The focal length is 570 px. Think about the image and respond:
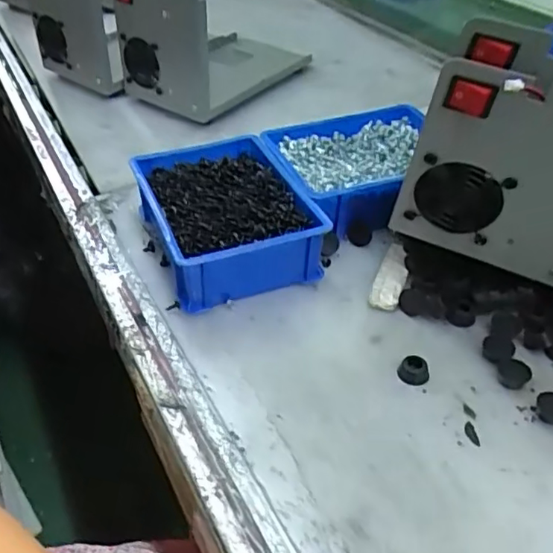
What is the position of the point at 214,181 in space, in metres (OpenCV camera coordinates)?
(-0.064, -0.097, 0.585)

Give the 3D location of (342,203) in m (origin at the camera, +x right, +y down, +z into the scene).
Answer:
(0.064, -0.071, 0.568)

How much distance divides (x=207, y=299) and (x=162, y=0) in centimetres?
36.2

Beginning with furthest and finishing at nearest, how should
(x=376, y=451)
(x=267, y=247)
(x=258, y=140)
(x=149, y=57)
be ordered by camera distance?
1. (x=149, y=57)
2. (x=258, y=140)
3. (x=267, y=247)
4. (x=376, y=451)

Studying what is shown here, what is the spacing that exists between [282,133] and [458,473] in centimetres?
40.0

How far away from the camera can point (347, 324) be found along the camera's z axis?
1.710ft

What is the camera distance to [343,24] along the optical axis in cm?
110.4

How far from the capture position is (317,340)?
50.8cm

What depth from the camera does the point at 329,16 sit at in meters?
1.128

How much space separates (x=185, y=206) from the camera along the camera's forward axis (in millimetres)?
552

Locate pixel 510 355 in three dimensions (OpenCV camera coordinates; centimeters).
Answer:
(19.0, 6.4, 47.9)

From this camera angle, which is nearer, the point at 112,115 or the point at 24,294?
the point at 112,115

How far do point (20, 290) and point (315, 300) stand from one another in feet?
3.254

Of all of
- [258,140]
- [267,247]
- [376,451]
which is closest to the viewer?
[376,451]

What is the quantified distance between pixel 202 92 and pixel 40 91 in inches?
11.04

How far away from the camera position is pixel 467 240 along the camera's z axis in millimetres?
500

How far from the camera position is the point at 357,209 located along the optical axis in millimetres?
586

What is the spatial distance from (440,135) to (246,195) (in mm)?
194

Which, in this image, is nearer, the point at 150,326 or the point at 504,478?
the point at 504,478

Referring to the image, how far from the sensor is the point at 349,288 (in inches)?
22.00

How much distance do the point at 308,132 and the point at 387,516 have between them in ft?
1.406

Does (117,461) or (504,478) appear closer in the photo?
(504,478)

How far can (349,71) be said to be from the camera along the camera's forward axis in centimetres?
93.1
